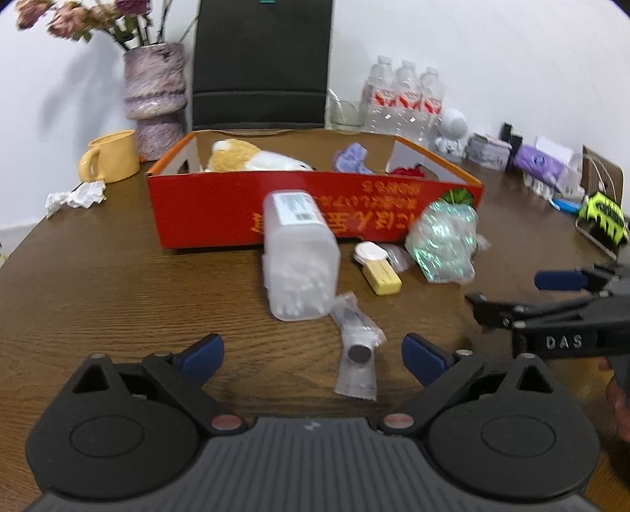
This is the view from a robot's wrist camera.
Input: Is the point at (x=546, y=265) more distant from the camera than 20 in? True or false?
Output: False.
Input: Please tell me the depth of the point at (x=215, y=99) as seen from the camera. Measure in inches. Round it.
Output: 18
Input: What is the distance between the camera and the point at (x=364, y=95) in inches? Round it.
Output: 23
Input: How distant is the point at (x=546, y=265) from the point at (x=201, y=326) in inches? Round it.
Output: 15
Input: Who is nearer to the camera, the point at (x=131, y=153) or the point at (x=222, y=417)?
Output: point at (x=222, y=417)
Input: What's the camera depth reading for the point at (x=201, y=326) in inches? Round it.
Output: 8
Input: Depth to the point at (x=134, y=155), please. Measure in inches. Round it.
Output: 17
